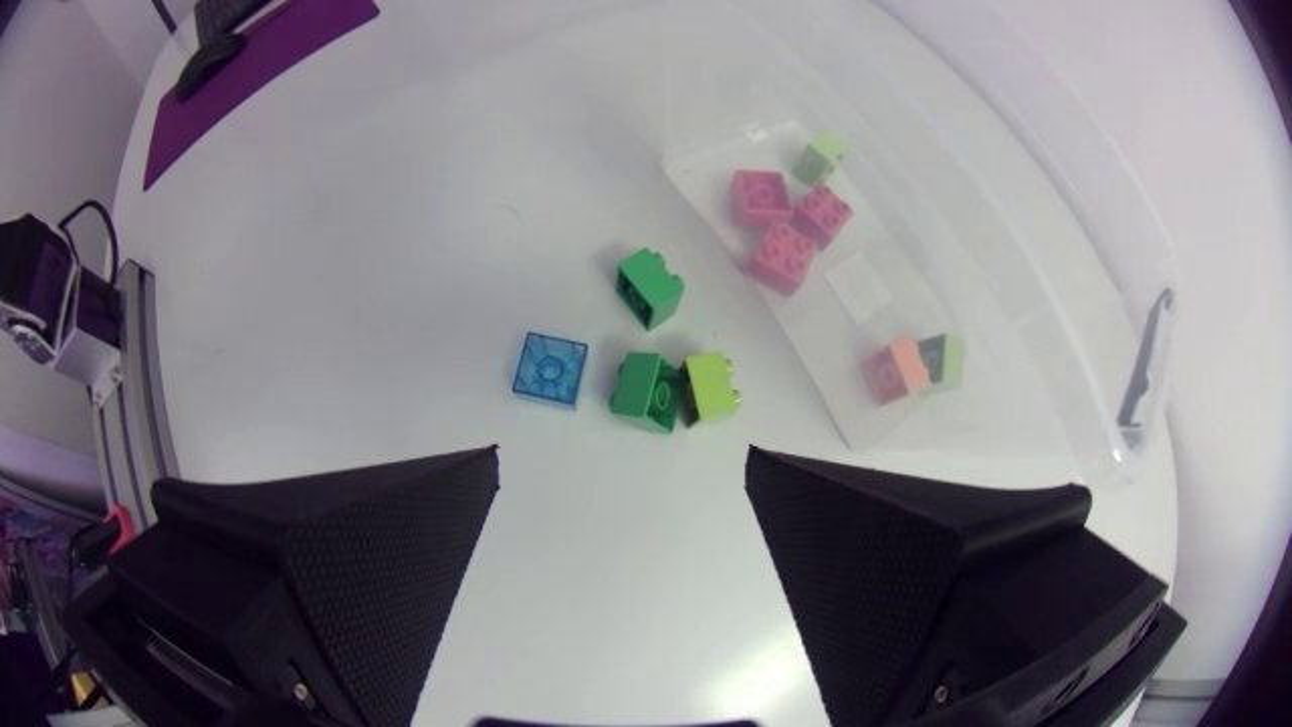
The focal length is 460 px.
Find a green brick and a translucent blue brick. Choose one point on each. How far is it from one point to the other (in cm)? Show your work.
Green brick: pixel (649, 285), depth ≈ 23.0 cm
Translucent blue brick: pixel (550, 372), depth ≈ 22.6 cm
Gap across the image ≈ 6.6 cm
Depth gap = 23.0 − 22.6 = 0.4 cm
Distance = √(gap across the image² + depth gap²) = √(6.6² + 0.4²) = 6.6 cm
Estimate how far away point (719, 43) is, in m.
0.16
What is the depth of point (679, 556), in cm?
21.8
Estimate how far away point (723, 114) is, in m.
0.19
